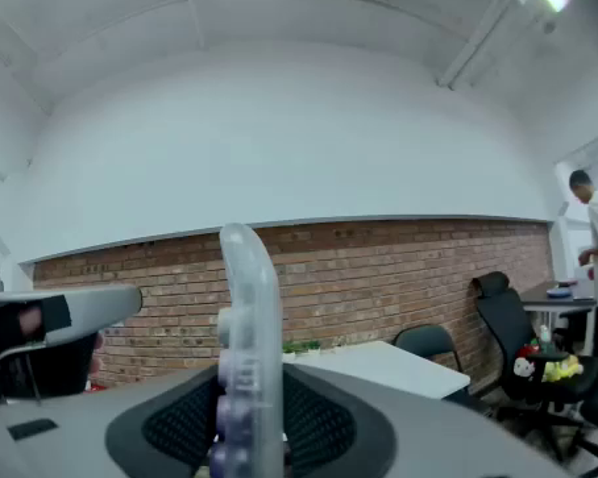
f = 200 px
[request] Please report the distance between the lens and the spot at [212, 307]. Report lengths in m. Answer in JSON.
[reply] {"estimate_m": 0.909}
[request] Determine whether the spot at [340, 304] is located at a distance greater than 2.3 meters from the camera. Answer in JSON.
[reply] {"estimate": false}
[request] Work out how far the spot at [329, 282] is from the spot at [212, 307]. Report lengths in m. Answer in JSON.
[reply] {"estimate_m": 0.633}
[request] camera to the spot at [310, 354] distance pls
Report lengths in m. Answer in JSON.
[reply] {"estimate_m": 0.852}
